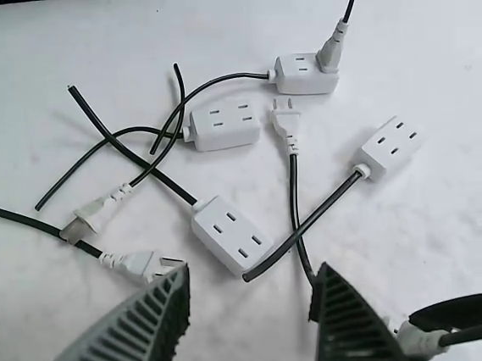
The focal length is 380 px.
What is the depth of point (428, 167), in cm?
24.5
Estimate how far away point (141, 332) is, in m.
0.10
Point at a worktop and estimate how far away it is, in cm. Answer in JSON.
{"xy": [7, 102], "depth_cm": 26.7}
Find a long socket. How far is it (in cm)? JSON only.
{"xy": [223, 124], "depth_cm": 24.6}
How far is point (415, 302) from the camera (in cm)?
21.5
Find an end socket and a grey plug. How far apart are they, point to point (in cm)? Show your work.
End socket: at (389, 147), depth ~ 24.2 cm
Grey plug: at (331, 47), depth ~ 25.9 cm
Offset across the image ~ 7.5 cm
Depth offset = 25.9 - 24.2 = 1.7 cm
Straight-line distance = sqrt(offset across the image**2 + depth offset**2) = sqrt(7.5**2 + 1.7**2) = 7.7 cm
